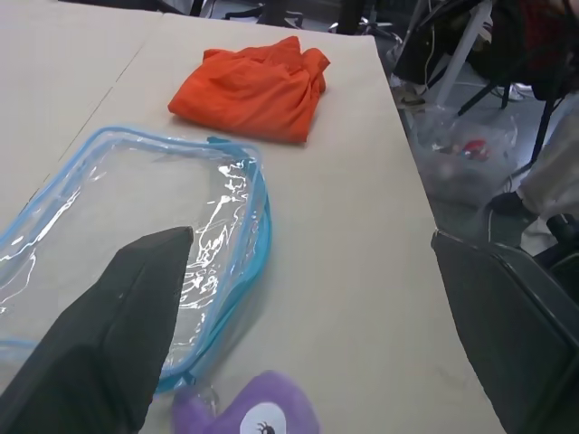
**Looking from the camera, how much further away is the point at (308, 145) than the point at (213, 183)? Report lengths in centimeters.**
5.5 cm

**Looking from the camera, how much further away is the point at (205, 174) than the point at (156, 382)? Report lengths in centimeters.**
28.7 cm

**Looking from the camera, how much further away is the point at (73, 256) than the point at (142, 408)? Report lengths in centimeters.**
21.6 cm

